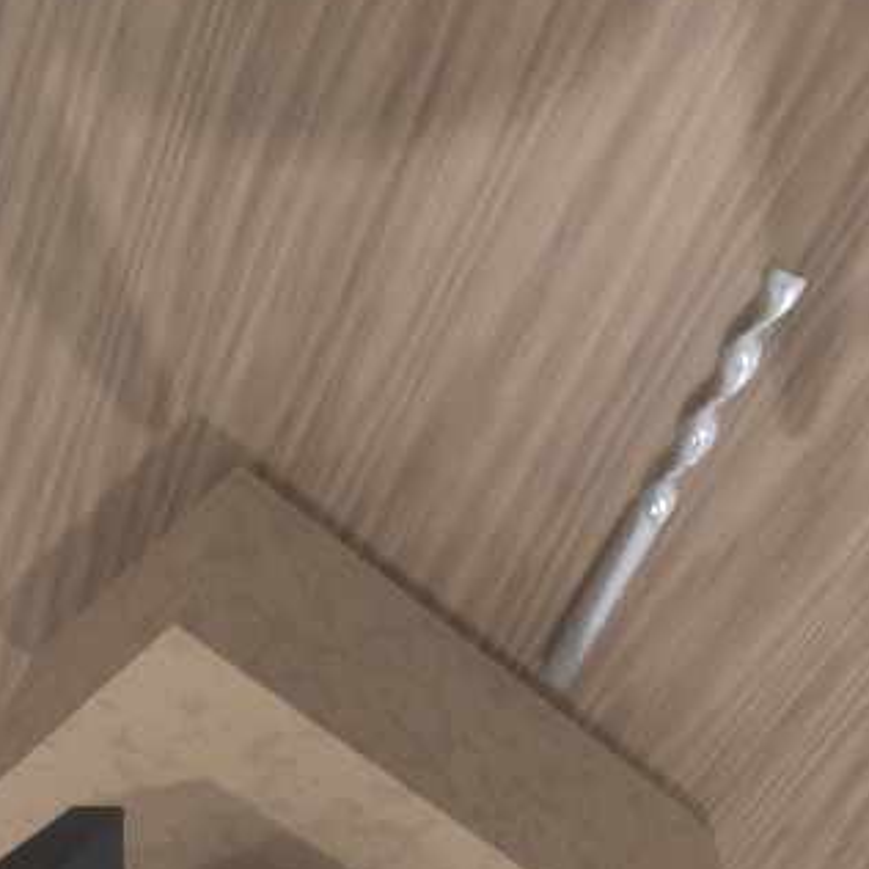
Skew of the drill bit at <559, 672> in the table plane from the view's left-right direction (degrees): 69°
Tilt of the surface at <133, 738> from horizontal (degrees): 0°
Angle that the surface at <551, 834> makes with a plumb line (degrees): 0°
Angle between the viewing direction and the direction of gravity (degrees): 31°
